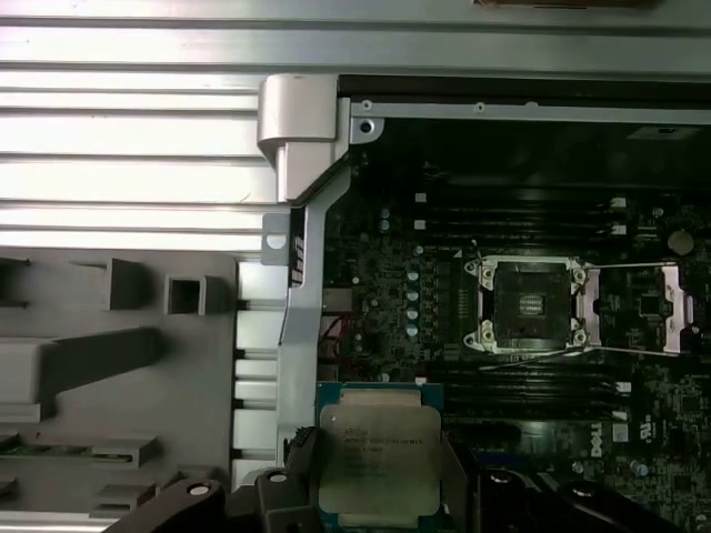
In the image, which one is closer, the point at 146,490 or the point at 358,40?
the point at 146,490

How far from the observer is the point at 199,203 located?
1.193 ft

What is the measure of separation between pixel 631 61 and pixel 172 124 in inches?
15.41

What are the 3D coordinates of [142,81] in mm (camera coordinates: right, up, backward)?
(-180, 162, -371)

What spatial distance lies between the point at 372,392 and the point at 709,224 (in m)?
0.333

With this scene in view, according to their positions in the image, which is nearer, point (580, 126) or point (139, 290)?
point (580, 126)

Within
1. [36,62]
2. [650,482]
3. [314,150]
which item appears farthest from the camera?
[36,62]

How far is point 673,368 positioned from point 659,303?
0.164 ft

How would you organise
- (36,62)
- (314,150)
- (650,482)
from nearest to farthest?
1. (314,150)
2. (650,482)
3. (36,62)

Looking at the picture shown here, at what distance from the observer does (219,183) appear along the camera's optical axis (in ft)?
1.194

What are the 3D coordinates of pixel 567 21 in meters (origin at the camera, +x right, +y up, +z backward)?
(0.182, 0.215, -0.372)

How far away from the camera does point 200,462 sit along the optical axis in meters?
0.345

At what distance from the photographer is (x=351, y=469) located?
0.154 meters

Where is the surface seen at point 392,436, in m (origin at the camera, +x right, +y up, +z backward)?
(0.013, -0.057, -0.153)

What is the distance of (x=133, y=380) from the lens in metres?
0.349

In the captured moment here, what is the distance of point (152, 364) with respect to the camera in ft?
1.145

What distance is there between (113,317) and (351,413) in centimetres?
27.6

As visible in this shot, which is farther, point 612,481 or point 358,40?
point 358,40

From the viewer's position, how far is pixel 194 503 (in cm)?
9.6

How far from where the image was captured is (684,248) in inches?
13.08

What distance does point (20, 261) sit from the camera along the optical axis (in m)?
0.349

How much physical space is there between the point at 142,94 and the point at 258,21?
116 millimetres
